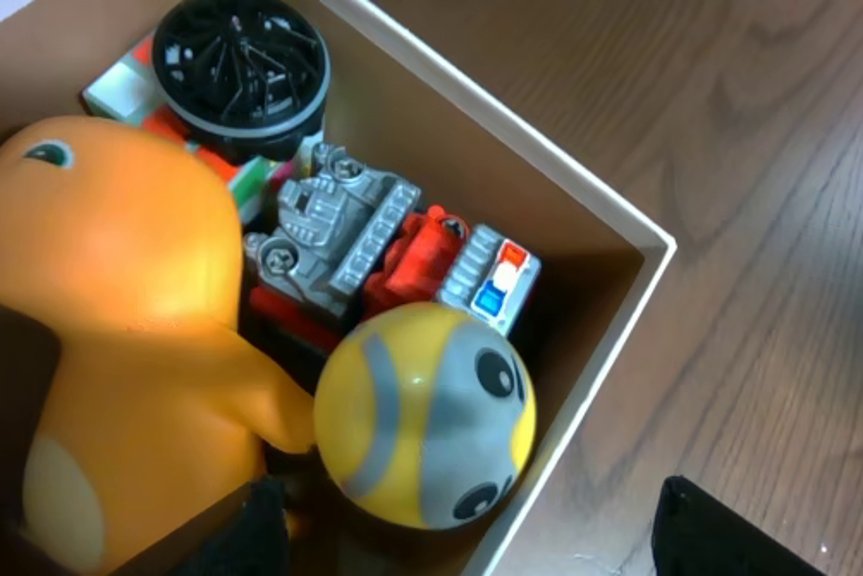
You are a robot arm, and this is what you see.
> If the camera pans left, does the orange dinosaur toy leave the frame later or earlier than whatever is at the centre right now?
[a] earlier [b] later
b
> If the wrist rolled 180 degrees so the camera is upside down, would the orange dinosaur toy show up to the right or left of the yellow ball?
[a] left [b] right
b
